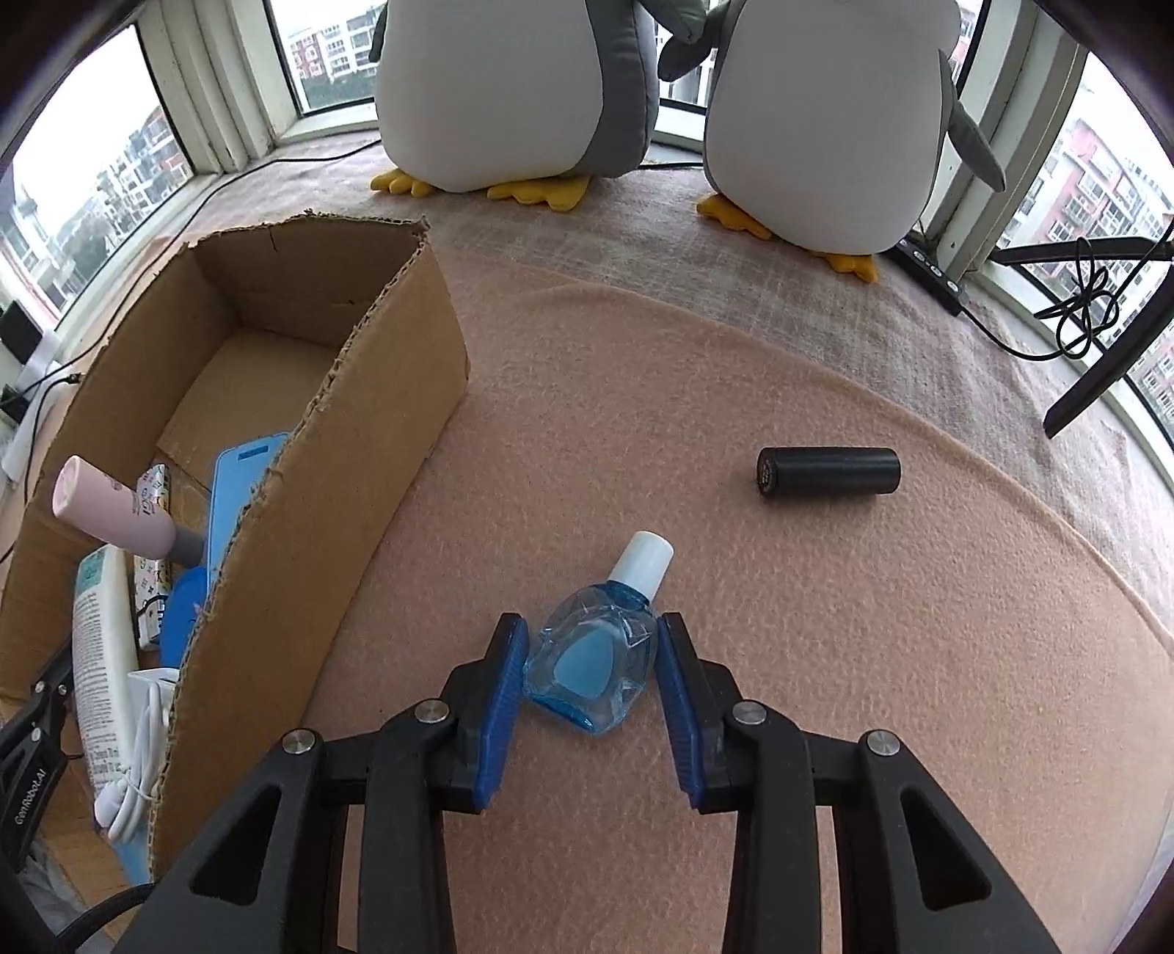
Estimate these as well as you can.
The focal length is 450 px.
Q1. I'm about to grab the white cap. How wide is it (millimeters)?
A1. Just about 13 mm.

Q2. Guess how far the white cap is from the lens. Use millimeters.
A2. The white cap sits about 125 mm away.

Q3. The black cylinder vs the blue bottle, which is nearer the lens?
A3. The blue bottle, it seems.

